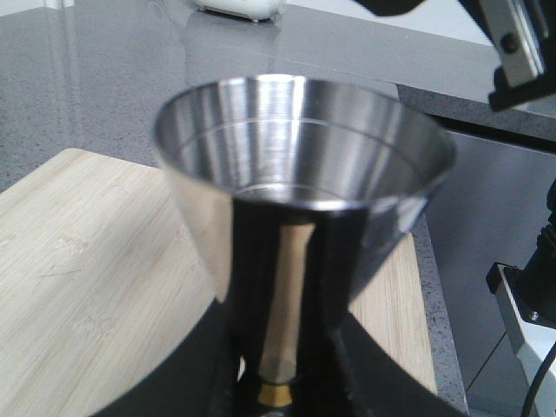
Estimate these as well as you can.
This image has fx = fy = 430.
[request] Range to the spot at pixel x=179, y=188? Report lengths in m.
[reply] About 0.066m.
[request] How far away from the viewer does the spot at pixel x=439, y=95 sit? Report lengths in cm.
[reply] The camera is 76.0cm from the spot at pixel x=439, y=95.
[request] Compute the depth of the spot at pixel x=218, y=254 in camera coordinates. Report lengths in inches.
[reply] Close to 2.7in.
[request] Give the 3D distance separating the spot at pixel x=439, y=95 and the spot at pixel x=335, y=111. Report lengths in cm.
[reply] The distance is about 72.1cm.
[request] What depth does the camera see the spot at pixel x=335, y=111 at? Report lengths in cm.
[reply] It's 10.7cm away.
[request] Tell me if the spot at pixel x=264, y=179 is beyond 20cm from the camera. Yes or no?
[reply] No.
